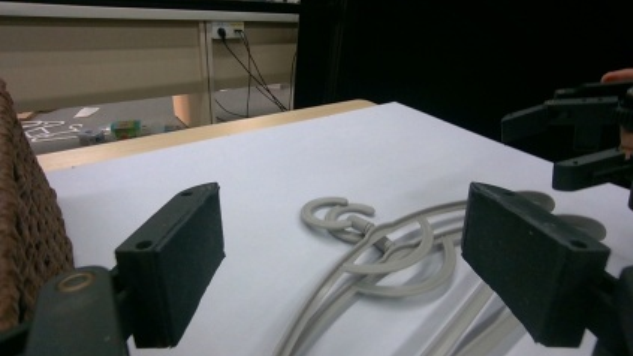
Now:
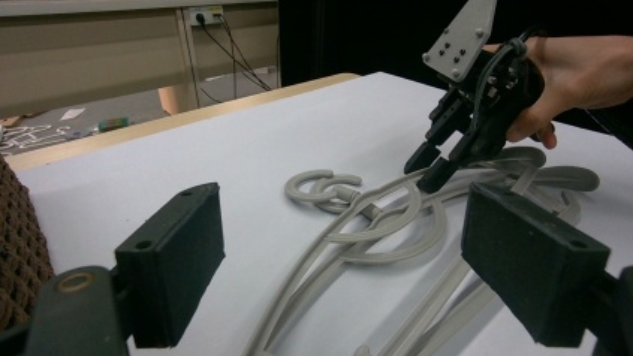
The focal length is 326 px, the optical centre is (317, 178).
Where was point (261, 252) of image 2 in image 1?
[276, 274]
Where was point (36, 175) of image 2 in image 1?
[62, 178]
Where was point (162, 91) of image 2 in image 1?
[176, 99]
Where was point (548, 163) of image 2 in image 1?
[557, 210]
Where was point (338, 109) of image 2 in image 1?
[354, 137]
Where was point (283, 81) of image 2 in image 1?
[296, 99]
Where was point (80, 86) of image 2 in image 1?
[98, 87]
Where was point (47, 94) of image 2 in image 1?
[66, 93]
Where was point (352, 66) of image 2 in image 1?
[367, 93]
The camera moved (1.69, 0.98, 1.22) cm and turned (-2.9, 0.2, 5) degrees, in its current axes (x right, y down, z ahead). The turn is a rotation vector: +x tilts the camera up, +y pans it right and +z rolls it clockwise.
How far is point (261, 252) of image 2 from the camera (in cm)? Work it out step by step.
Match in image 1: (276, 274)
Lens distortion: small
Without the rotation = (276, 274) rotated by (2.9, -0.2, -5) degrees = (283, 260)
Shift in x = 283 - 261 = 22 px
Pixels from centre = 283 - 317 = -34 px
Depth = (focal length × move right - pixels from centre × move ahead) / shift = (326 × 1.69 - (-34) × 1.22) / 22 = (550.94 - (-41.48)) / 22 = 592.42 / 22 = 26.9 cm
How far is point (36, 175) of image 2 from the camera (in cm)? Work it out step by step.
Match in image 1: (62, 178)
Lens distortion: small
Without the rotation = (62, 178) rotated by (2.9, -0.2, -5) degrees = (61, 184)
Shift in x = 61 - 36 = 25 px
Pixels from centre = 61 - 317 = -256 px
Depth = (focal length × move right - pixels from centre × move ahead) / shift = (326 × 1.69 - (-256) × 1.22) / 25 = (550.94 - (-312.32)) / 25 = 863.26 / 25 = 34.5 cm
